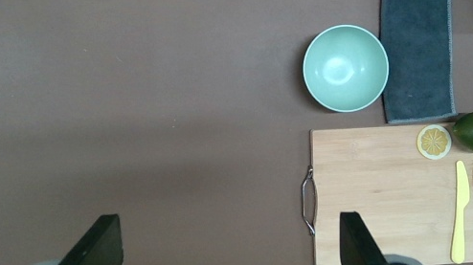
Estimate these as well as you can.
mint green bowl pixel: (345, 68)
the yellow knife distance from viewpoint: 61.9 centimetres
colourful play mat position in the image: can't see any colourful play mat
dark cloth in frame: yes
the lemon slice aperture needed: 5.9 centimetres
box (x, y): not in this picture
